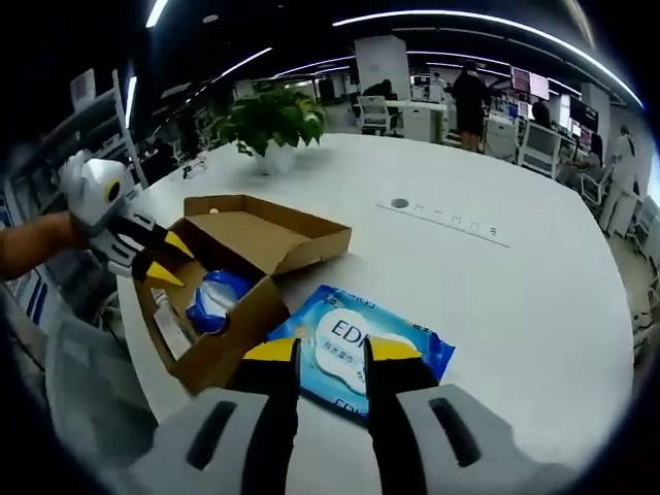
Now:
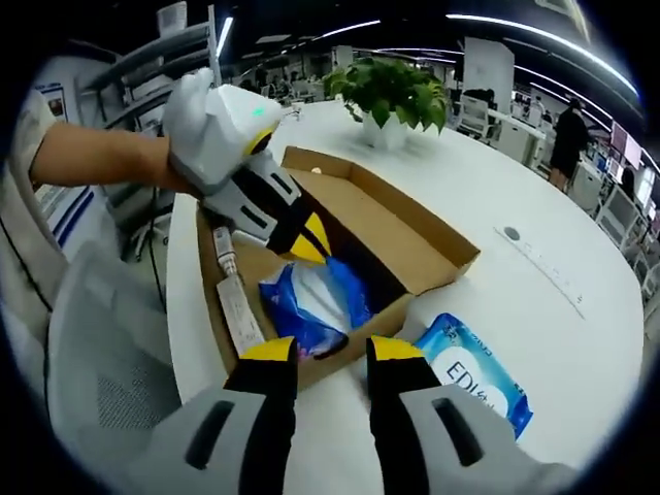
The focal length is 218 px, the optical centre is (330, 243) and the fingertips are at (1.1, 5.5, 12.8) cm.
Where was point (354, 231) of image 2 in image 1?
[229, 246]
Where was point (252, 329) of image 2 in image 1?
[179, 335]
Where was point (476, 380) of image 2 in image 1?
[365, 330]
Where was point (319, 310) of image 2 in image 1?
[219, 310]
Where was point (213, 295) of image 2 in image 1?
[153, 323]
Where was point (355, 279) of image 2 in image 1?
[241, 280]
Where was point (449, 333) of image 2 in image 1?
[329, 300]
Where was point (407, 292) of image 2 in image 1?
[266, 274]
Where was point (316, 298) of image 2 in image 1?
[217, 303]
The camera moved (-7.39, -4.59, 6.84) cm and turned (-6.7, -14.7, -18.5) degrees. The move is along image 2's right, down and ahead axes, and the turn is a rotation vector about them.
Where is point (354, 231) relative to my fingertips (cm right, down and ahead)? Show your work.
Match in image 1: (229, 246)
Lens distortion: too large to triangulate
Depth ≈ 22.0 cm
Right of the camera = (x - centre x) × depth / focal length = (354 - 330) × 22.0 / 218 = 2.4 cm
Down from the camera = (y - centre y) × depth / focal length = (231 - 243) × 22.0 / 218 = -1.2 cm
Offset = (right, down, depth) - fingertips = (2.4, -1.2, 22.0) - (1.1, 5.5, 12.8) = (1.3, -6.7, 9.2) cm
If I closed now, would that point be between the fingertips? no
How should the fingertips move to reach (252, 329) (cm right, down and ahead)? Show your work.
Match in image 1: (179, 335)
Lens distortion: large, but it has little effect on this depth
Corrected for the turn = (179, 335) rotated by (6.7, 14.7, 18.5) degrees = (239, 261)
Disparity in y = 261 - 329 = -68 px
Pixels from centre = 261 - 243 = 18 px
Depth = (focal length × move down - pixels from centre × move ahead) / disparity = (218 × (-4.59) - 18 × 6.84) / (-68) = (-1000.62 - 123.12) / (-68) = -1123.74 / (-68) = 16.5 cm
Right of the camera ≈ -6.6 cm
Down from the camera ≈ 7.2 cm
Offset = (right, down, depth) - fingertips = (-6.6, 7.2, 16.5) - (1.1, 5.5, 12.8) = (-7.7, 1.7, 3.7) cm
If I closed now, would that point be between the fingertips? no
